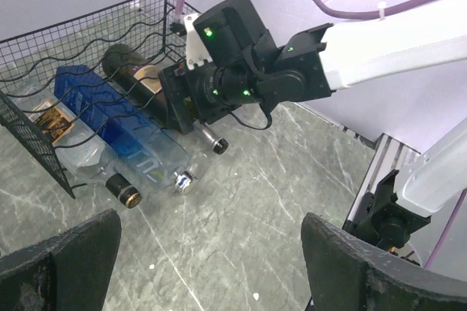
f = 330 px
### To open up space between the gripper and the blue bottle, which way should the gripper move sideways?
right

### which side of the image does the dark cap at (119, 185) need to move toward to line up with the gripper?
right

